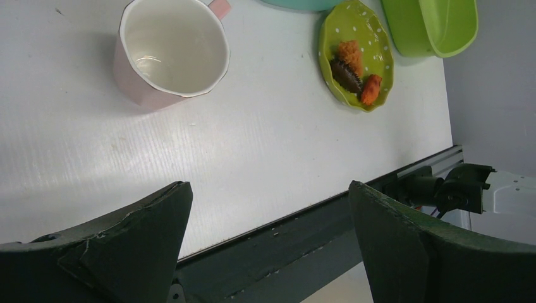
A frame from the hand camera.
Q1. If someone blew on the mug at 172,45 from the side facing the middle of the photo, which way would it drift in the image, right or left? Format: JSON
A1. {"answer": "left"}

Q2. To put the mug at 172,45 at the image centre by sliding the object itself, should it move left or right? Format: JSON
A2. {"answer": "right"}

